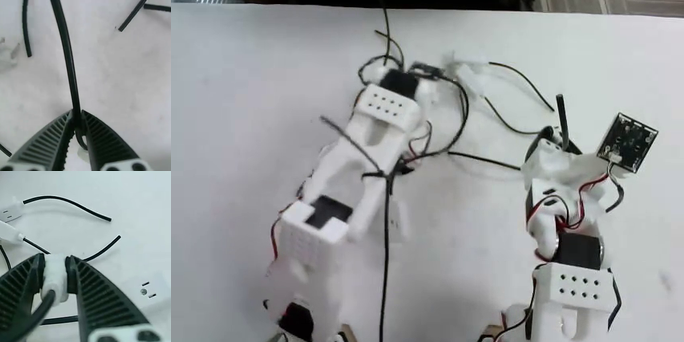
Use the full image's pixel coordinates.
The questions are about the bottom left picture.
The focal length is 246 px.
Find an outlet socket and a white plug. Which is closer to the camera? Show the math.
Outlet socket: pixel (151, 291), depth ≈ 22.8 cm
White plug: pixel (55, 284), depth ≈ 11.8 cm
Depths: 11.8 < 22.8
Closer: white plug
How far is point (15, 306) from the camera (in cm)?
9.4
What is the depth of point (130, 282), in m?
0.242
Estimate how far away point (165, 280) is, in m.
0.229
